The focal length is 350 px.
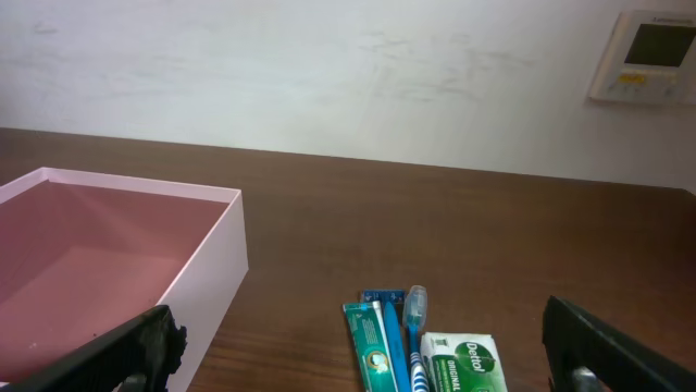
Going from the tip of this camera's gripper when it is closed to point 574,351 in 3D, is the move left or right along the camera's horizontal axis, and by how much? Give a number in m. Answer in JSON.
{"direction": "right", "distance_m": 0.053}

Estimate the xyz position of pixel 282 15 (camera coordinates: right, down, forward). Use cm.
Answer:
(-9.5, -27.2, 53.4)

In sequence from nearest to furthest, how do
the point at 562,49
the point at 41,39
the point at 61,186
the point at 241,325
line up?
the point at 241,325, the point at 61,186, the point at 562,49, the point at 41,39

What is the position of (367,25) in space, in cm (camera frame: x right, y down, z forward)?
(3.4, -25.7, 53.4)

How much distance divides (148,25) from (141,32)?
0.055 feet

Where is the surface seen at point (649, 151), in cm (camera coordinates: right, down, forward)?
(52.4, -7.3, 60.0)

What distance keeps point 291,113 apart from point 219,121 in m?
0.132

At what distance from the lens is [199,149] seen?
2.044ft

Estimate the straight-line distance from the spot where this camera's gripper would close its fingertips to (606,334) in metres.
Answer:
0.059

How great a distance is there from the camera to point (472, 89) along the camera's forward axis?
57.0 centimetres

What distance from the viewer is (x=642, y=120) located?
0.575 m

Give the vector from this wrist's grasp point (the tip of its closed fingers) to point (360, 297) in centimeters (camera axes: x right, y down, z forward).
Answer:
(1.5, 6.4, 24.3)

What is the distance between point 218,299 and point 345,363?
0.114 metres

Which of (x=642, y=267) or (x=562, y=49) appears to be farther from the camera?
(x=562, y=49)

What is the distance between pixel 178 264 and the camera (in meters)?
0.357

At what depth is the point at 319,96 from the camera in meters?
0.591

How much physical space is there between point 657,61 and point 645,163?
17.8 centimetres

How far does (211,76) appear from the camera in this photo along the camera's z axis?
0.586 m

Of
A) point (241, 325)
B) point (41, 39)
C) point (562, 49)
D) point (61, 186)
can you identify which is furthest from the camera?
point (41, 39)

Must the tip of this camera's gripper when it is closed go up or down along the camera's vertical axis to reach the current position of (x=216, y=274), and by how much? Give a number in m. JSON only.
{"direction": "down", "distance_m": 0.028}

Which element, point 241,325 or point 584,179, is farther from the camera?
point 584,179

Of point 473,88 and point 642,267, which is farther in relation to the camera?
point 473,88

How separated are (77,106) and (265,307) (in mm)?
573

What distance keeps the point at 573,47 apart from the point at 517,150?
0.576 ft

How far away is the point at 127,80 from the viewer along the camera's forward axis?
0.597 meters

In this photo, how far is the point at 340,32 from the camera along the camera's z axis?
540 millimetres

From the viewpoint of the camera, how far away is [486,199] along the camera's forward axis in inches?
21.05
